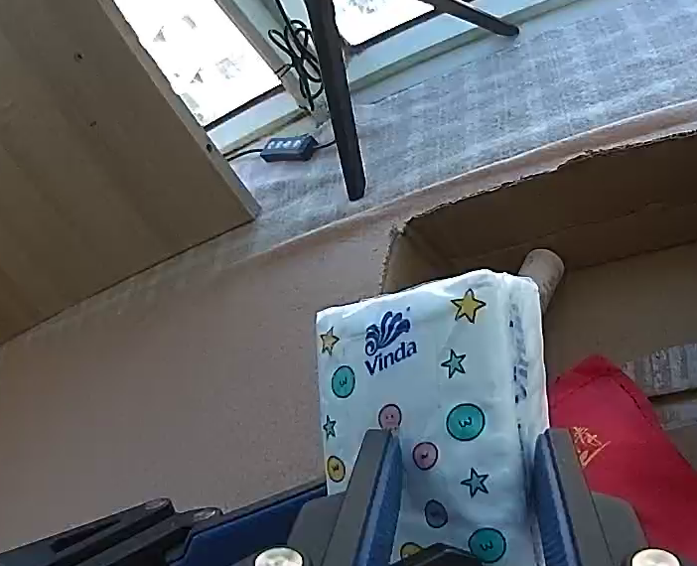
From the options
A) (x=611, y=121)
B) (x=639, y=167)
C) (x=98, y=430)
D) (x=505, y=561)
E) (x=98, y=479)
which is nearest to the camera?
(x=505, y=561)

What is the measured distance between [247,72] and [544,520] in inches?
23.10

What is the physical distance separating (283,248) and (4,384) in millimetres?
508

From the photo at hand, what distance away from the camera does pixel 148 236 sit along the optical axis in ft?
1.89

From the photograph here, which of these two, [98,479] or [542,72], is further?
[98,479]

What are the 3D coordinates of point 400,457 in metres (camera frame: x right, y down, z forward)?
(0.010, 0.034, 0.116)

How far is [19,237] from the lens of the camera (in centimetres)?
62.8

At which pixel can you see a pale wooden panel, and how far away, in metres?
(16, 69), 0.475 metres

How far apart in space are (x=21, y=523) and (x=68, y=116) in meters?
0.38

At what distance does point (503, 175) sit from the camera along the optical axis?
37.2 centimetres

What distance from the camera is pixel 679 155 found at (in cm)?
23.0

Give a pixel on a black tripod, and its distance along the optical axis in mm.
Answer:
(334, 39), 410 mm

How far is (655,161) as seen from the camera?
0.24 meters

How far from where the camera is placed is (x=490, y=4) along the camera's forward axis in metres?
0.49

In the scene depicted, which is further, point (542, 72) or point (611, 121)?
point (542, 72)

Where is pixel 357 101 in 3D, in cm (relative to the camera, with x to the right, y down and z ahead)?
(0.5, -16.5, 54.5)

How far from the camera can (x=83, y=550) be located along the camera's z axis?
5.36 inches

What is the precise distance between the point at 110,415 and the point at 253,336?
0.17m

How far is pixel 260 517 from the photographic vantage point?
0.14 m
